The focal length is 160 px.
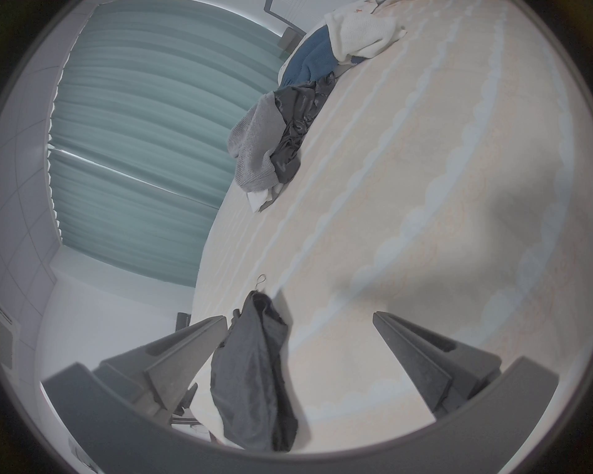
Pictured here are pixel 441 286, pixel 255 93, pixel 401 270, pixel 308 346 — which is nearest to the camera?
pixel 441 286

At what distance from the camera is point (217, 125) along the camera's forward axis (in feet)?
3.665

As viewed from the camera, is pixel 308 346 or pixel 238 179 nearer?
pixel 308 346

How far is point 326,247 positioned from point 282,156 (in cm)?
18.3

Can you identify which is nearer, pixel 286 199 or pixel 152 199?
pixel 286 199

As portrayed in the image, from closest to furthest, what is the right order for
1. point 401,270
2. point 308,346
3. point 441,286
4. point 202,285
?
1. point 441,286
2. point 401,270
3. point 308,346
4. point 202,285

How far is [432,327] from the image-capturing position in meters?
0.069

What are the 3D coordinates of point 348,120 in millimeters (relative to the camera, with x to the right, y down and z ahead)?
(73, -164, 190)

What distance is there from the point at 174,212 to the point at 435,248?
2.021 m

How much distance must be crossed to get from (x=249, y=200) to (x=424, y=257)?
1.082ft

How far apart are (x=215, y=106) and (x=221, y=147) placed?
1.178 feet

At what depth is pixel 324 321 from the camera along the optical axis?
13.5cm

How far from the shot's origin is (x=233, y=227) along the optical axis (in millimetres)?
547

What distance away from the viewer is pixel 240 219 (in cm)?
49.6

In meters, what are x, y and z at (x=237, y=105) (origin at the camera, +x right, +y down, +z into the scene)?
(-0.492, -1.092, 1.058)

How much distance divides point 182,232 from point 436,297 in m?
2.165

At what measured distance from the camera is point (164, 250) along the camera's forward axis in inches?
68.49

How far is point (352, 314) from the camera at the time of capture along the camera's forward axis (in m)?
0.115

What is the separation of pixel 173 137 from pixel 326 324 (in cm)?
171.0

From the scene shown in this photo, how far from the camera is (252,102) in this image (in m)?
1.077

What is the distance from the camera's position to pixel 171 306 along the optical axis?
1.896 meters

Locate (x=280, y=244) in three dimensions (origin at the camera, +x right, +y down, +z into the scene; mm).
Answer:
(-24, 11, 239)

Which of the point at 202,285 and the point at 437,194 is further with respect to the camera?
the point at 202,285
